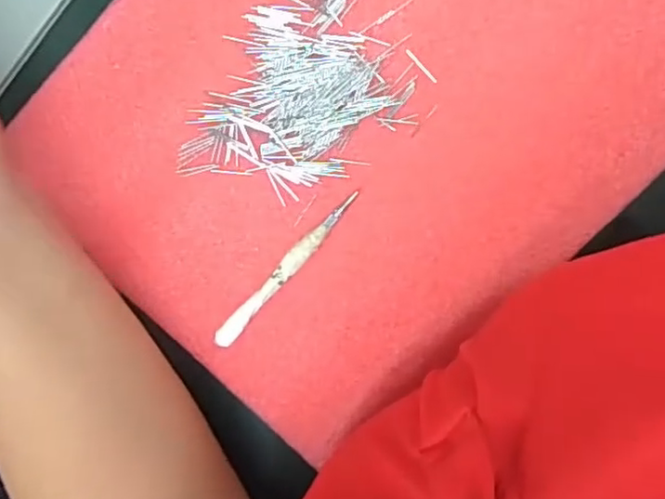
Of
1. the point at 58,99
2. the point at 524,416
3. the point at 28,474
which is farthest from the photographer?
the point at 58,99

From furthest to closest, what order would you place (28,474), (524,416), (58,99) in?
1. (58,99)
2. (28,474)
3. (524,416)

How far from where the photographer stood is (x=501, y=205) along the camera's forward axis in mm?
322

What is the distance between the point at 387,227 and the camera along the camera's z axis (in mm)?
327

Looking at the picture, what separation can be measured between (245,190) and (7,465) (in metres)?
0.17

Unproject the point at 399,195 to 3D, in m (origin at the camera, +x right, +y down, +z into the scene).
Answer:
(0.036, -0.029, 0.324)

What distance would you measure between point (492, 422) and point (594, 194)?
0.491ft

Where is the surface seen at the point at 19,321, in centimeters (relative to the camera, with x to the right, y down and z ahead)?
(-13.3, 3.0, 27.7)

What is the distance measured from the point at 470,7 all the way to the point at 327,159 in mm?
106

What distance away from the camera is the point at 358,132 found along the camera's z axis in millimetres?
321

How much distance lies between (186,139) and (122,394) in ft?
0.43

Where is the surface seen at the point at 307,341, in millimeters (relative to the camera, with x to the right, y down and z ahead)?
(-13, 50, 344)

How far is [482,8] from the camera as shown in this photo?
0.995ft

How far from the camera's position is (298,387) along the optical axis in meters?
0.35

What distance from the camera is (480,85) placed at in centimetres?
31.1

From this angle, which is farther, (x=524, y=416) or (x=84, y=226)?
(x=84, y=226)

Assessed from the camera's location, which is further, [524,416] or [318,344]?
[318,344]

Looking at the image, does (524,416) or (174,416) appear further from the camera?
(174,416)

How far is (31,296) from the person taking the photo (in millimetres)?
278

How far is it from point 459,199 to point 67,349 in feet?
0.66

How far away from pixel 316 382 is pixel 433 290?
0.08 meters

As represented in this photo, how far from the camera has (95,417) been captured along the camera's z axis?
0.29 meters

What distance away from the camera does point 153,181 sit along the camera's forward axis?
0.33m
